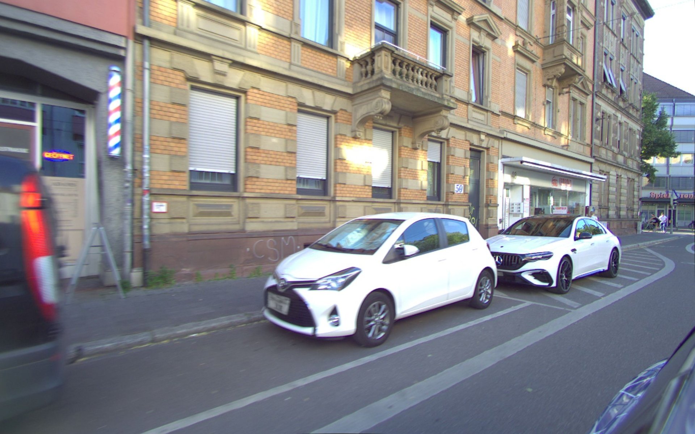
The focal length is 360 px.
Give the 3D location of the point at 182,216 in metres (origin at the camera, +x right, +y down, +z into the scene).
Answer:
(-3.04, 0.06, 6.83)

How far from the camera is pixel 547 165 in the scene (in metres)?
15.0

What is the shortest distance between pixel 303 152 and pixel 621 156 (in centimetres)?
2552

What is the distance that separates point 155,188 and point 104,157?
0.91 metres

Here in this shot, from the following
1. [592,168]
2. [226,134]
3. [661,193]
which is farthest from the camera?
[661,193]

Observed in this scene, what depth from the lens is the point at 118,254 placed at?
6.34 m

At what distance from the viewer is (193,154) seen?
7230 mm

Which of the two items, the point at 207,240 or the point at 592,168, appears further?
the point at 592,168

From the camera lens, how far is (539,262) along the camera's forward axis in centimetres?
677

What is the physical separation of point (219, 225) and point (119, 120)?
2.54 meters

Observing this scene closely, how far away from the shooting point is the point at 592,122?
2096 cm

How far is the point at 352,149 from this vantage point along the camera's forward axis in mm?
9508

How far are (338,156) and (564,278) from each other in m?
5.62

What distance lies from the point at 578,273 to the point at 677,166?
56160mm

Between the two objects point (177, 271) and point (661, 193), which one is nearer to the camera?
point (177, 271)

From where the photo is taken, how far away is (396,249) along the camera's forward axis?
449 cm

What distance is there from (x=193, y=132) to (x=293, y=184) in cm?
235

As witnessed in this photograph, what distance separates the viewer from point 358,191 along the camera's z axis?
9679 millimetres

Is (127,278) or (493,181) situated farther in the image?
(493,181)

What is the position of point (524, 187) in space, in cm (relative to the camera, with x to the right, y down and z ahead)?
(800, -106, 1580)

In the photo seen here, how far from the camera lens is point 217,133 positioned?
7.54 meters

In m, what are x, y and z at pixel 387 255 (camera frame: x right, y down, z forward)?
(0.54, 0.49, 4.35)

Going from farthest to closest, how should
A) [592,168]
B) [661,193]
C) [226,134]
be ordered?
[661,193] → [592,168] → [226,134]
